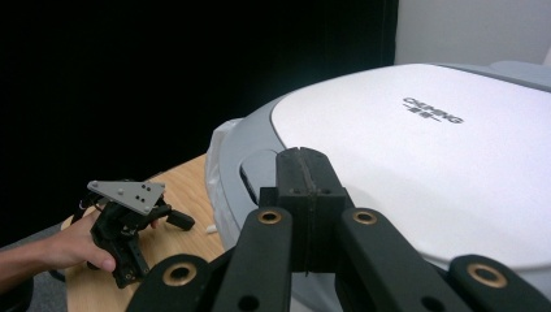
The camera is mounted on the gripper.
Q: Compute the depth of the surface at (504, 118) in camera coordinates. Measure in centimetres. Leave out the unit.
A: 14.5
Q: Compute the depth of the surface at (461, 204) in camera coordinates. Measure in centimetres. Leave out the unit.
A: 10.6
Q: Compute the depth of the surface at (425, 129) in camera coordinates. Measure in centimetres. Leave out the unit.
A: 14.5
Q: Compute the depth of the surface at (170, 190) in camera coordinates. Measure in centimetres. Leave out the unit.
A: 54.2
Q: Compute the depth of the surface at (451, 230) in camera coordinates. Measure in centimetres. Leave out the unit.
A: 9.9
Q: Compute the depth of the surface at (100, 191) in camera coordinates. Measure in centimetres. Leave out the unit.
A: 30.9
